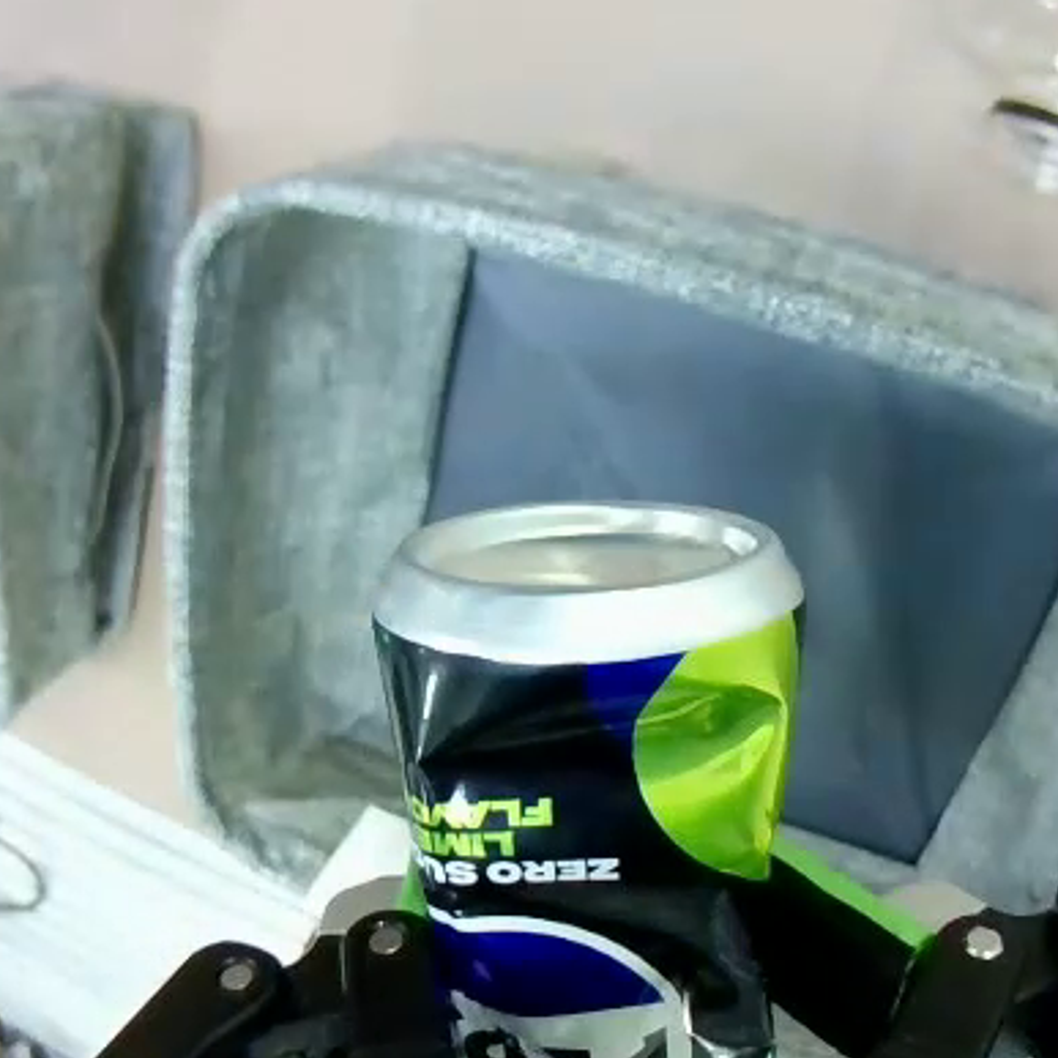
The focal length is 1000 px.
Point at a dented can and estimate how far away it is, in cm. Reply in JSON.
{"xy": [586, 660], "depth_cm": 10.4}
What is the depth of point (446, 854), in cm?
11.0
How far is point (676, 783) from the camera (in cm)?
10.8
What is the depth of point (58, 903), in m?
0.695
